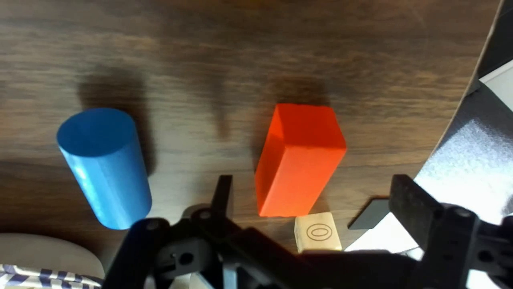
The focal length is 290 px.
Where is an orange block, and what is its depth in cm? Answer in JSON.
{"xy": [301, 180], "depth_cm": 13.9}
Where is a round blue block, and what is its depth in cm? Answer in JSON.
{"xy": [106, 169], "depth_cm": 11.9}
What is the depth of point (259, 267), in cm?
8.1
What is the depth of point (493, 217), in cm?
134.8
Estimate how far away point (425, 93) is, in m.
0.15
